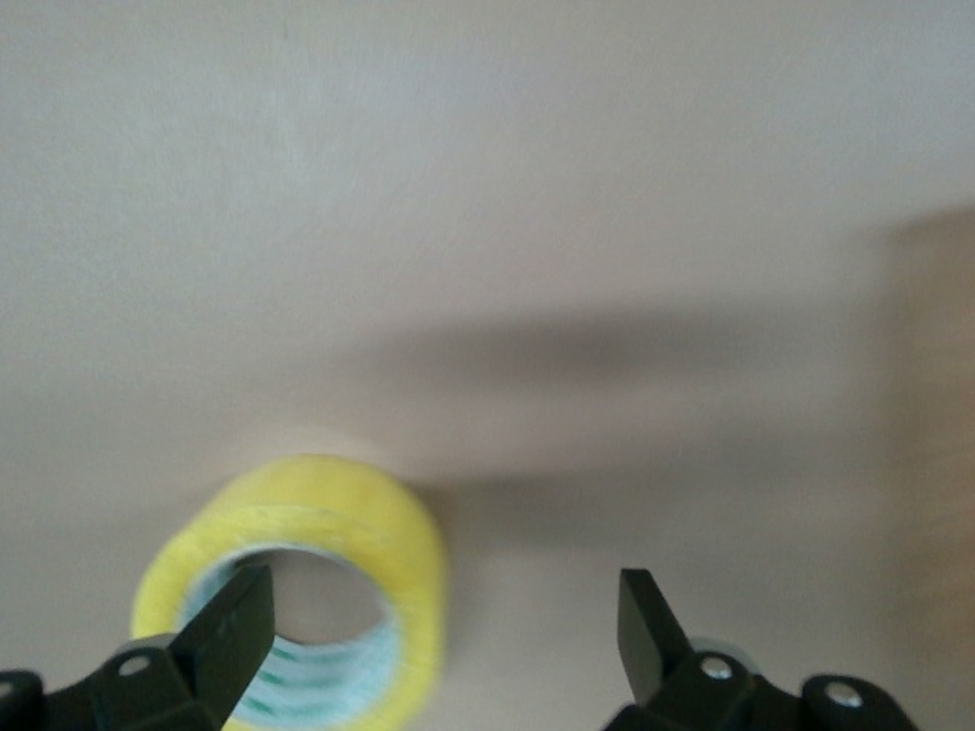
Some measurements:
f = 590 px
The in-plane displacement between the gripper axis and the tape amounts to 4.3 cm to the left and 0.7 cm up.
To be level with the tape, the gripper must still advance 3.8 cm.
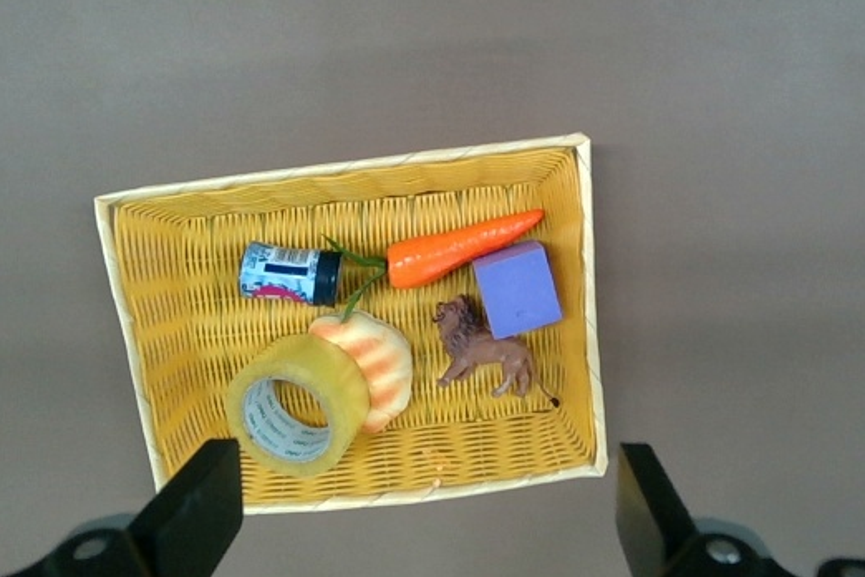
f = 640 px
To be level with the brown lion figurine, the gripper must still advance 38.1 cm.
